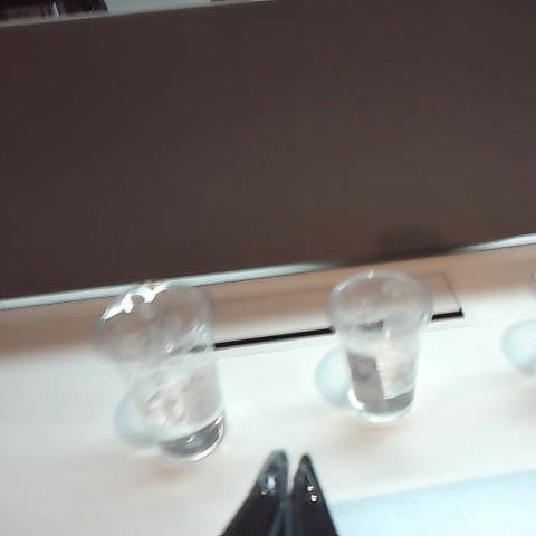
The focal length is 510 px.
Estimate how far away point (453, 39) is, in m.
0.565
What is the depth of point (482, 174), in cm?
66.3
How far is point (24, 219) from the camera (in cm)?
62.6
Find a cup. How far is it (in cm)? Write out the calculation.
Position in the image: (380, 309)
Opposite edges: (379, 269), (379, 421)
Size in pixels = 421 - 269 = 152 px
True size: about 14.9 cm
Distance = focal length * true size / size in pixels = 510 * 14.9 / 152 = 50.0 cm
